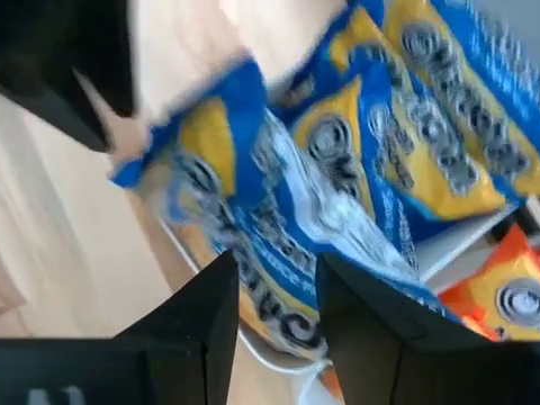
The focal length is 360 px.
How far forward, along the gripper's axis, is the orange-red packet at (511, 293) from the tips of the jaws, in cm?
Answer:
~5.9 centimetres.
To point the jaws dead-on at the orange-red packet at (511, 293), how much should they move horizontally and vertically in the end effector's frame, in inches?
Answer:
Right: 4.9 inches and down: 2.0 inches.
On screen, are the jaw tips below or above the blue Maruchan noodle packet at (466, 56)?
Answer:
Below.
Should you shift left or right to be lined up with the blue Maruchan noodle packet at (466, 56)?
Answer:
Right.
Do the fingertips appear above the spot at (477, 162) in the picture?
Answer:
No.
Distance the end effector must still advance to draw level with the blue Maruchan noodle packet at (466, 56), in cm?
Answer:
~9.5 centimetres.
